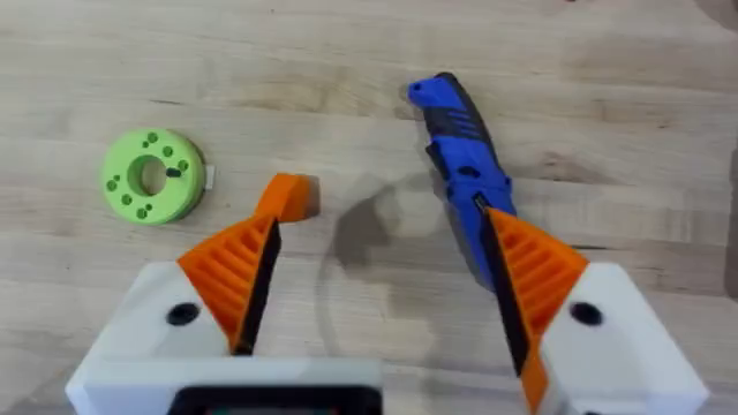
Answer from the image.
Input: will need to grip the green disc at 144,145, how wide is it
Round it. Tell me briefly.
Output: Side to side, the width of the green disc at 144,145 is about 9 centimetres.
